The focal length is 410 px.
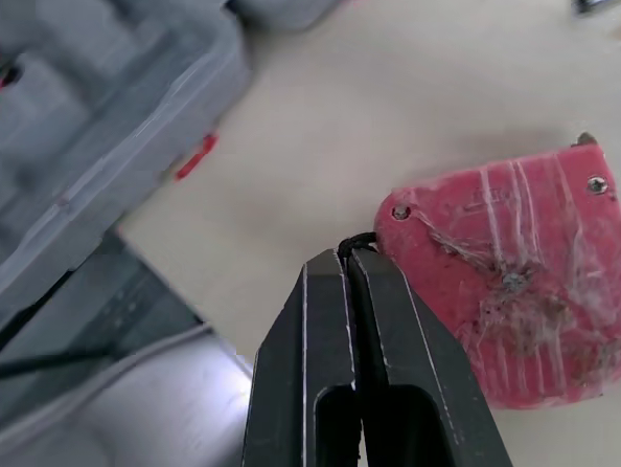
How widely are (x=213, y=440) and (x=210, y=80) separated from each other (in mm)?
197

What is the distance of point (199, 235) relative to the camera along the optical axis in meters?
0.132

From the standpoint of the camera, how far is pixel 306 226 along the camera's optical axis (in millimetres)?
125

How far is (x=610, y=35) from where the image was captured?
0.124 m

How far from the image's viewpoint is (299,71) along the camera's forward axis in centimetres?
14.0

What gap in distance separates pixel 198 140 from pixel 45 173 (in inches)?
2.25

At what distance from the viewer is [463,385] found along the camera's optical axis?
0.191 feet

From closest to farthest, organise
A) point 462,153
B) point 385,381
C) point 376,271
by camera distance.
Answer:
point 385,381, point 376,271, point 462,153

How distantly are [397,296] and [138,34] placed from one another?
5.37 inches

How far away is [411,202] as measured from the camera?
102mm

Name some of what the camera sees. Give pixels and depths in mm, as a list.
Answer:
- tape measure (519,291): 94 mm

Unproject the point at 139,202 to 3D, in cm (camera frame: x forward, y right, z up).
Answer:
(13.7, -5.7, 1.0)

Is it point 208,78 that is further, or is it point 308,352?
point 208,78

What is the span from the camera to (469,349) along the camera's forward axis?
9.6cm

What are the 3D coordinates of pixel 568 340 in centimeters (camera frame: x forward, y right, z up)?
(9.2, 5.8, -2.4)

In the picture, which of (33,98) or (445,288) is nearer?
(445,288)

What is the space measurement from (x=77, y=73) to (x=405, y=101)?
11.9cm

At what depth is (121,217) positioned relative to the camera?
5.38 inches
